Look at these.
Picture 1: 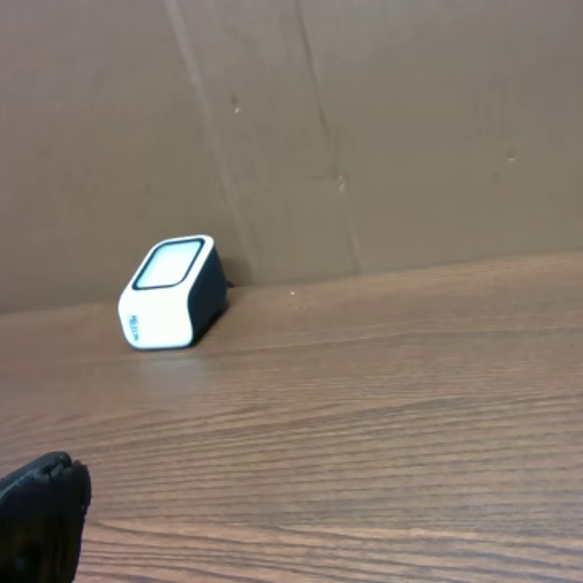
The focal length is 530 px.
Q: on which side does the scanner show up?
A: left
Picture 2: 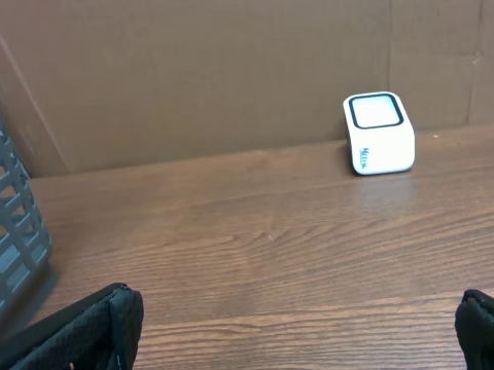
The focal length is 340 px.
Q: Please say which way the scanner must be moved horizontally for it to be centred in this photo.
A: left
